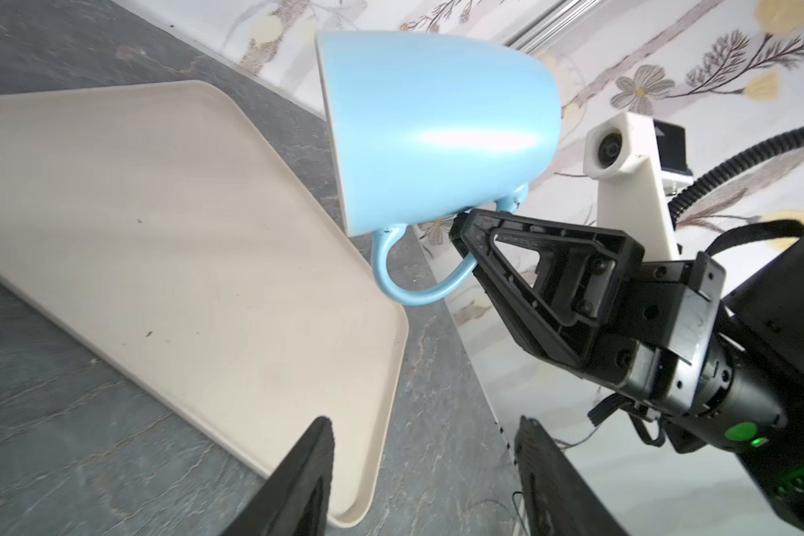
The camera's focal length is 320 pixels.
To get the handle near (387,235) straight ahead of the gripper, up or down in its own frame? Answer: up
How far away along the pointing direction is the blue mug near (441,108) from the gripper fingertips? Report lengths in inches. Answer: 2.7 in
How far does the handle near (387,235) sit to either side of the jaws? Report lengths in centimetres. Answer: 1.6 cm to the left
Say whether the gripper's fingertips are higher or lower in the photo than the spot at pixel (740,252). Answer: lower
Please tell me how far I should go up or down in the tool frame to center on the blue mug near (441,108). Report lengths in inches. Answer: 3.0 in up
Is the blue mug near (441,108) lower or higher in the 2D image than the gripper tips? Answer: higher
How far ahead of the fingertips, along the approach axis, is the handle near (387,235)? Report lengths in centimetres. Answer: 6.2 cm
